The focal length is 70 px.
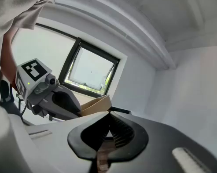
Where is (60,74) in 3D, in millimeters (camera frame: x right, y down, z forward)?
(-820, -198, 983)

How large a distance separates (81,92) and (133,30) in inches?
53.28

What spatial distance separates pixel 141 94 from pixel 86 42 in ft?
5.129

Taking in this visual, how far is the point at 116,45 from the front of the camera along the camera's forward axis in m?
0.981

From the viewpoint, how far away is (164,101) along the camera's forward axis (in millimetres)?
1117

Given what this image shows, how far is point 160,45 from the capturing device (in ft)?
2.695

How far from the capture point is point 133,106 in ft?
4.543

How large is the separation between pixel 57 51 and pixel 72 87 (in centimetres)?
70.9

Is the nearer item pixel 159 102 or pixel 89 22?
pixel 89 22

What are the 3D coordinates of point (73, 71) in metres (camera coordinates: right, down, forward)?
(-0.626, -0.259, 1.081)

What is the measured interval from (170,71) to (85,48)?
180.1 cm

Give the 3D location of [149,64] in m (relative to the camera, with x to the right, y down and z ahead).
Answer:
(1.006, -0.510, 1.403)

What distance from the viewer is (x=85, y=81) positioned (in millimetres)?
1198

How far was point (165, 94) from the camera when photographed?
3.722ft

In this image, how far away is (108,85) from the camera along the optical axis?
130.1cm

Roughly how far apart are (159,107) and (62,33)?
7.888ft

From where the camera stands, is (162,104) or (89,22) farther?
(162,104)

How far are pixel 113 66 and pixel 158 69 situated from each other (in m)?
1.153

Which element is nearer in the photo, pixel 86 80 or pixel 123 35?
pixel 123 35

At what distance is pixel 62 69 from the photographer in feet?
3.223

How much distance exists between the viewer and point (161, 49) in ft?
2.817
